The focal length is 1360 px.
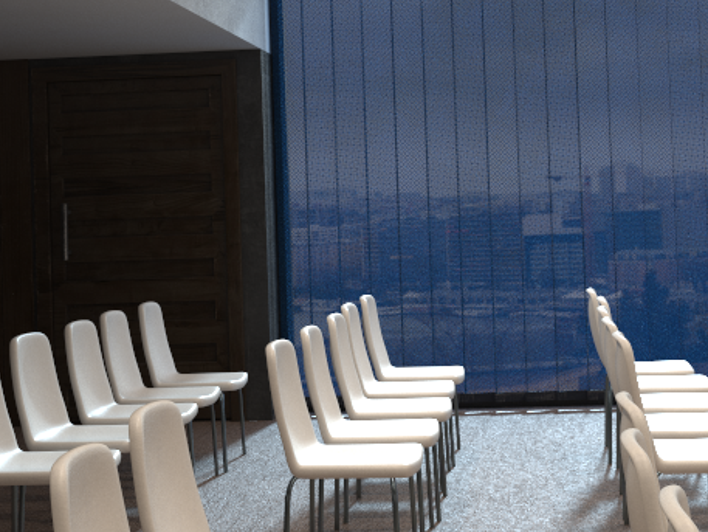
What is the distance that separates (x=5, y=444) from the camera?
545 cm

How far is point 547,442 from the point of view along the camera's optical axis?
7.84 metres

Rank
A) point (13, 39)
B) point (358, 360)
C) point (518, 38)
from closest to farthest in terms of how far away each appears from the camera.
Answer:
point (358, 360) < point (13, 39) < point (518, 38)

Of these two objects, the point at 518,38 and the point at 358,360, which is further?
the point at 518,38

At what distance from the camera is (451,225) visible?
29.9 ft

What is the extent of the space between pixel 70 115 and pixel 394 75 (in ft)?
7.21

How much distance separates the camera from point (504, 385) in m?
9.11

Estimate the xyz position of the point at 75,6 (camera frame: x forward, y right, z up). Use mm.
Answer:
(6955, -1426, 1327)

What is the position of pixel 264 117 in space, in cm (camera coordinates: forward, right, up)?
(907, -60, 100)

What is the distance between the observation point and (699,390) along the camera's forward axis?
6.47m

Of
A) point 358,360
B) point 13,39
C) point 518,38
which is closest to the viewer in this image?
point 358,360

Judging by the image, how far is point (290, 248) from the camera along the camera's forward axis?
9.26 m

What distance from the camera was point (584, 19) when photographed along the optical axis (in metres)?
8.91

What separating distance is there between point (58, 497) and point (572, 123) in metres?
6.67

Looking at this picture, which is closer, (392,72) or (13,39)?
(13,39)

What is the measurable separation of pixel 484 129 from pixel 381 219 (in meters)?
0.92

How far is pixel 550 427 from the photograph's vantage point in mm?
8357

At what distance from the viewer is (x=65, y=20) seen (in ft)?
24.4

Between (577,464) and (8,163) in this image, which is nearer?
(577,464)

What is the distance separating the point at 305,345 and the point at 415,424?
0.63 m

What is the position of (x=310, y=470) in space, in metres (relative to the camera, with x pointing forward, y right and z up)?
(4.94, -0.15, -0.72)

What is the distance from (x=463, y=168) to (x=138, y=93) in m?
2.25

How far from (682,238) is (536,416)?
4.98 ft
